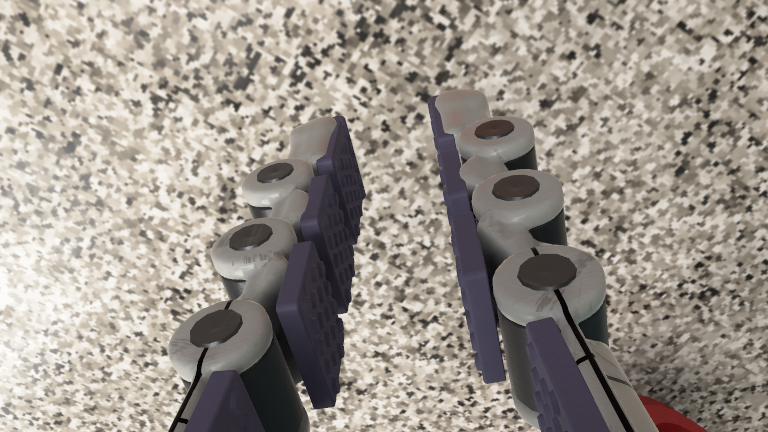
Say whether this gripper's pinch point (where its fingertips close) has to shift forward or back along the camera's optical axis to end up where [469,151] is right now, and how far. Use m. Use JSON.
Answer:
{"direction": "back", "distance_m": 0.019}

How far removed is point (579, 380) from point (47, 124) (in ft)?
1.101

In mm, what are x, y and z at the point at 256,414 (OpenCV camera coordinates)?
(-18, 28, 95)

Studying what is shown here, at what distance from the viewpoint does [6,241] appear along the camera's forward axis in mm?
380

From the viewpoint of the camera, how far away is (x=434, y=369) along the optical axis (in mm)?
431

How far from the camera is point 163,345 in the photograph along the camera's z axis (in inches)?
16.54

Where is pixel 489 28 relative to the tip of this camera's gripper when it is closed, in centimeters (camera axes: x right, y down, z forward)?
(4.7, -8.1, 17.1)

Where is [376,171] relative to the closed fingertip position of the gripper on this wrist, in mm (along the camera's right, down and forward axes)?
(-6, -16, 210)

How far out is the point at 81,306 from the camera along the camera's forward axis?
0.404m

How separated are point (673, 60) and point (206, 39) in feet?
0.732

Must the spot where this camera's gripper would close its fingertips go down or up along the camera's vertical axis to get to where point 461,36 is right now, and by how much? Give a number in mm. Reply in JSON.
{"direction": "up", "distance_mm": 78}

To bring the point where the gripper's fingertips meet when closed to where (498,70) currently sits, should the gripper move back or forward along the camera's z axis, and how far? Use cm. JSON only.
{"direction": "forward", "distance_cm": 18.2}

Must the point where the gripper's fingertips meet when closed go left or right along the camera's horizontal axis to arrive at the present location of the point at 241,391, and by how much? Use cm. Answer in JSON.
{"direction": "left", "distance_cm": 2.2}

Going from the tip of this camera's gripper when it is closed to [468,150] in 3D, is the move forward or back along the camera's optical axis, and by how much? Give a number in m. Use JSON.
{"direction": "back", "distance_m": 0.019}

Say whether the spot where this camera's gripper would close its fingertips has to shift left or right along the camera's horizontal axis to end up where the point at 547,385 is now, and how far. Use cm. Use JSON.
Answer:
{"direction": "right", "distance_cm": 1.7}

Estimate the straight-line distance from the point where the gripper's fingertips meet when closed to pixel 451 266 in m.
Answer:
0.246

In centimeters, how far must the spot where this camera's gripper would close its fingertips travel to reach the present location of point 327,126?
2.1

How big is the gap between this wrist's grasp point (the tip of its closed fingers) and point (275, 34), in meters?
0.197

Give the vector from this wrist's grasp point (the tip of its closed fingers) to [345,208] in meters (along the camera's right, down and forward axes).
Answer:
(-0.011, 0.005, -0.002)

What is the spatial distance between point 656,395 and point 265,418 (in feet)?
1.329
